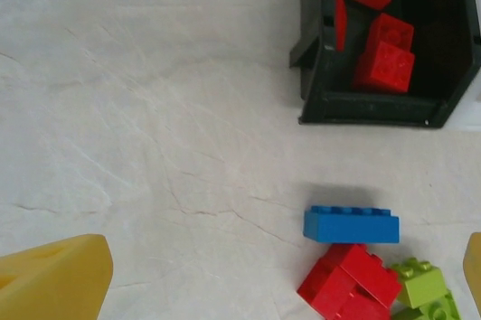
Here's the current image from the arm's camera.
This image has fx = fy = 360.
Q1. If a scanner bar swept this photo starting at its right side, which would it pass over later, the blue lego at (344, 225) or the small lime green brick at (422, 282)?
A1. the blue lego

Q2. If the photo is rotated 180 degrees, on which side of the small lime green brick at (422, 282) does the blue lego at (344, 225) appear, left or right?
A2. right

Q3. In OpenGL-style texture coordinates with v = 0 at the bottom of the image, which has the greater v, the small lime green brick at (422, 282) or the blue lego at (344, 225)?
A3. the blue lego

